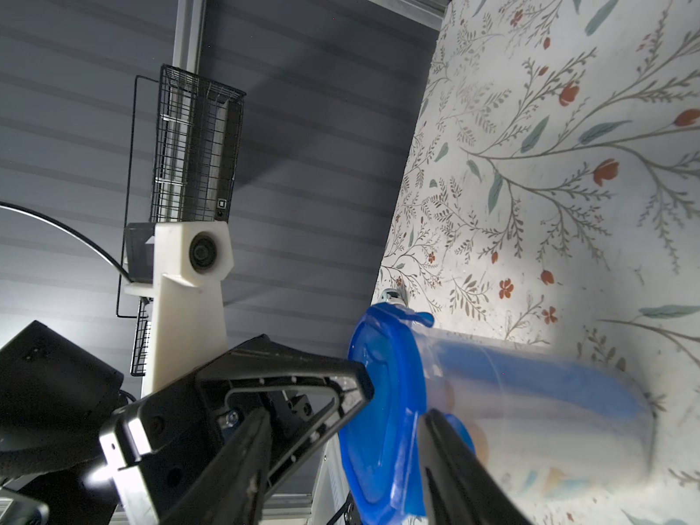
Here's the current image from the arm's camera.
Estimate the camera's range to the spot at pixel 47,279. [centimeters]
48.5 cm
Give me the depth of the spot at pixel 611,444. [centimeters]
14.2 cm
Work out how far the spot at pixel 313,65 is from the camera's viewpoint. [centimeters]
49.4 cm
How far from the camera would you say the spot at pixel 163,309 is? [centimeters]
13.9 cm
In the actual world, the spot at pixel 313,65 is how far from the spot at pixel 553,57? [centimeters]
37.3 cm
